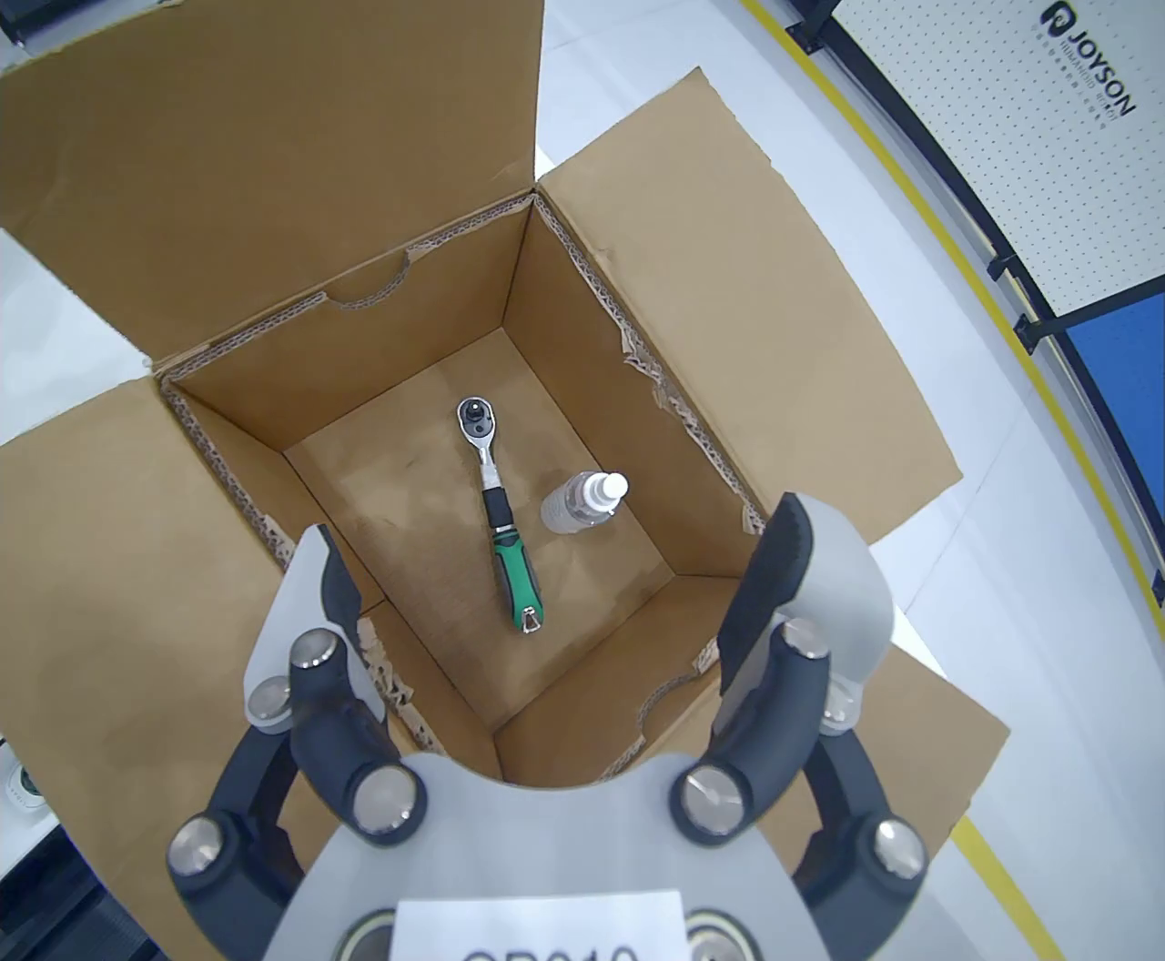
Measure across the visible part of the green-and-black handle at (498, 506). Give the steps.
True size ≈ 20.1 cm
Edges: (471, 397), (531, 633)
Size in the image = √((531 − 471)² + (633 − 397)²) = 244 px
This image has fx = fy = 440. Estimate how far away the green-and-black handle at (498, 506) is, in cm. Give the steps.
Depth = focal length × true size / size in the image = 440 × 20.1 / 244 = 36.2 cm
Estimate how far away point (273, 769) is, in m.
0.077
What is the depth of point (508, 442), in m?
0.396
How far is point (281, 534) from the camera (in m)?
0.213
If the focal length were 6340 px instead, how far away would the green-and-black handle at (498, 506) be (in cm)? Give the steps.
Depth = focal length × true size / size in the image = 6340 × 20.1 / 244 = 522.3 cm
